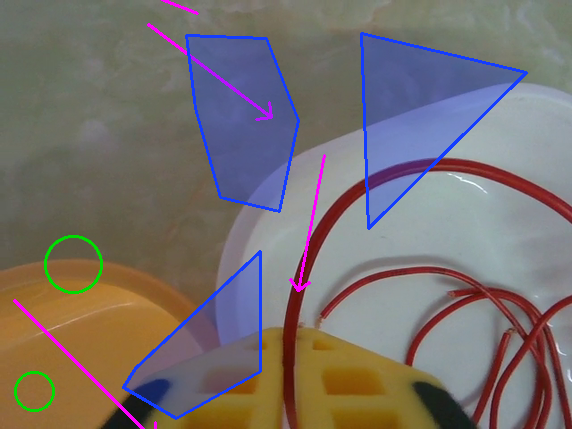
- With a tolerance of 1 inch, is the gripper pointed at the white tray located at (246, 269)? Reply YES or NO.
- YES.
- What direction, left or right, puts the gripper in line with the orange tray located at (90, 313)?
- left
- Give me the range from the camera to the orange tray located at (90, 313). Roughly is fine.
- That's 6 inches.
